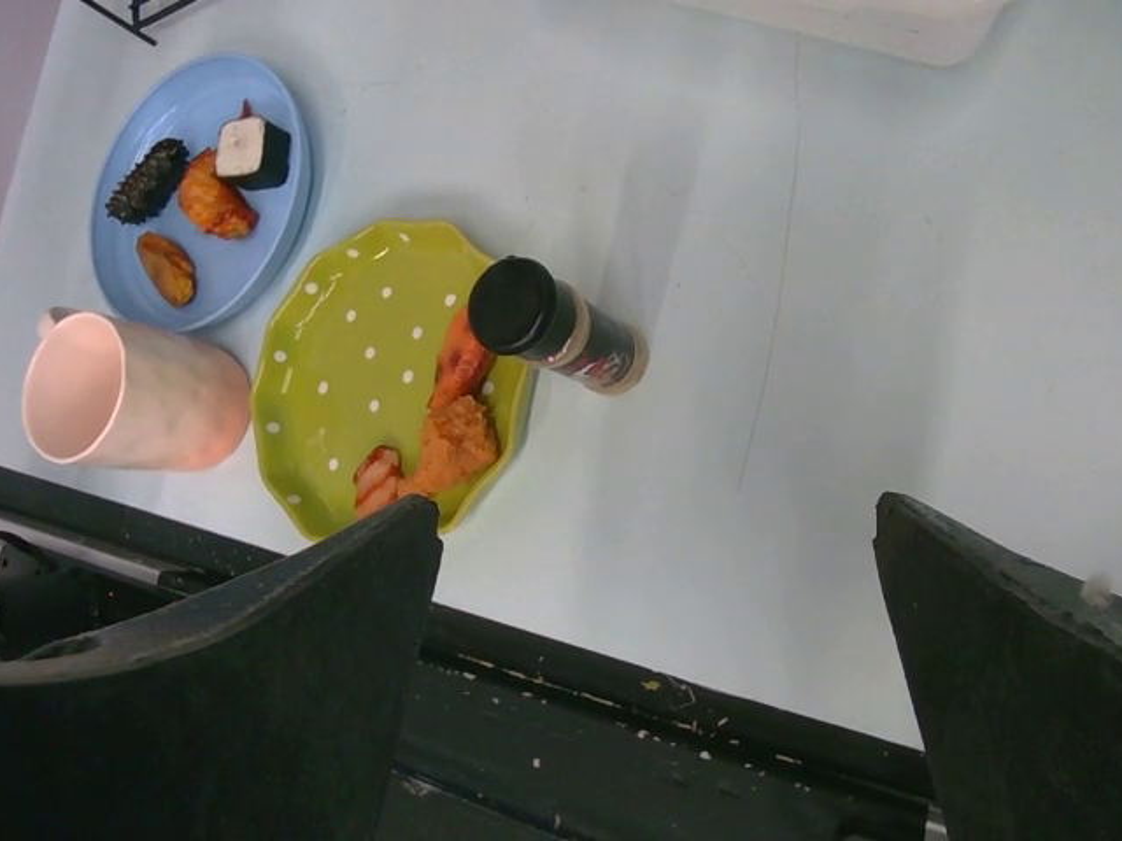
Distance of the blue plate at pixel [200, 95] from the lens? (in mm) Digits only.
536
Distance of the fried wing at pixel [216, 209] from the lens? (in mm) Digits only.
493
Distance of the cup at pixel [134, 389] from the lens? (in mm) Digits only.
414
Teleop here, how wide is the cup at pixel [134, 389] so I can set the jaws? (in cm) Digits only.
8.2
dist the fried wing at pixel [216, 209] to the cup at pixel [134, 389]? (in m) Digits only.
0.146
